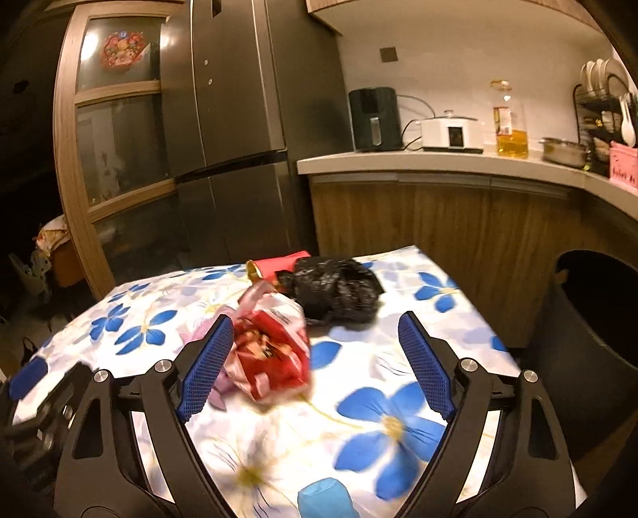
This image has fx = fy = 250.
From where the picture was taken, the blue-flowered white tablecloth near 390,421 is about 14.4 cm away.
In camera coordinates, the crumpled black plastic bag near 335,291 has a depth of 24.6 cm.
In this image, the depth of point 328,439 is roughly 13.5 cm.
